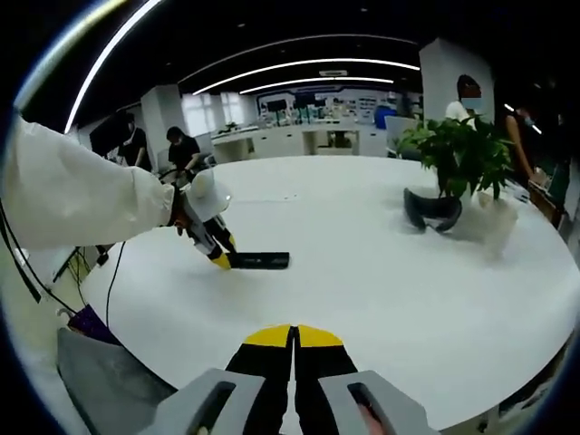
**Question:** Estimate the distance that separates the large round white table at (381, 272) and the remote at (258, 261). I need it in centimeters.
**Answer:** approx. 24.2 centimeters

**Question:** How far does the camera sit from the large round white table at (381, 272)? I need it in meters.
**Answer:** approx. 0.329 meters

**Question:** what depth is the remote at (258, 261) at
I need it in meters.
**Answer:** approx. 0.382 meters

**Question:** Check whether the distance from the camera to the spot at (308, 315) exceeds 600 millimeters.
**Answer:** no

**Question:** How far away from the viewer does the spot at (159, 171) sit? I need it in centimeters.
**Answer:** approx. 228.8 centimeters

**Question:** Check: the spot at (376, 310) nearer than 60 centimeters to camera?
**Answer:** yes

